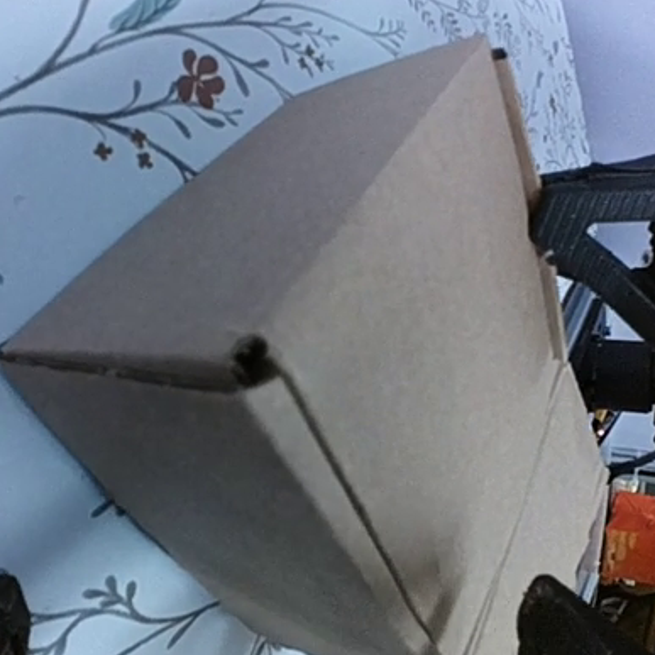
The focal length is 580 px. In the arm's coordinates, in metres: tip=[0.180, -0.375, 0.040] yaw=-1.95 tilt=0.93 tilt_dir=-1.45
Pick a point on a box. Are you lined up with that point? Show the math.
Box: pixel (308, 373)
Spot straight below the gripper: (274, 620)
Gap right in the picture ≈ -0.023 m, ignoring height (the point only appears right of the landing spot because of the viewpoint)
Gap up in the picture ≈ 0.049 m
Picture right, in the arm's axes = (cos(yaw), sin(yaw)) = (cos(-1.95), sin(-1.95)) = (-0.370, -0.929)
Picture up, in the arm's axes = (-sin(yaw), cos(yaw)) = (0.929, -0.370)
Move = gap right · picture right + gap up · picture up = -0.023 · (-0.370, -0.929) + 0.049 · (0.929, -0.370) = (0.054, 0.003) m
Goal = tip + move = (0.180, -0.375) + (0.054, 0.003) = (0.234, -0.372) m
Distance to move = √(0.054² + 0.003²) = 0.054 m
Lined up (within 0.02 m)? 0.054 ≥ 0.02, so no
